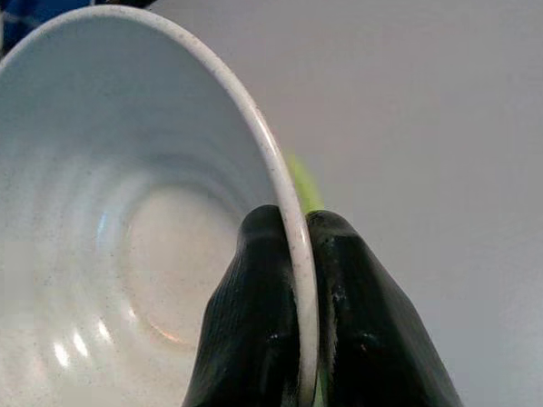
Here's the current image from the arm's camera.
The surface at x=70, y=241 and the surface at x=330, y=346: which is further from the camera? I think the surface at x=70, y=241.
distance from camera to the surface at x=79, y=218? 15.7 cm, roughly.
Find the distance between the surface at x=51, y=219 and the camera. Somewhere near 15.6 cm.
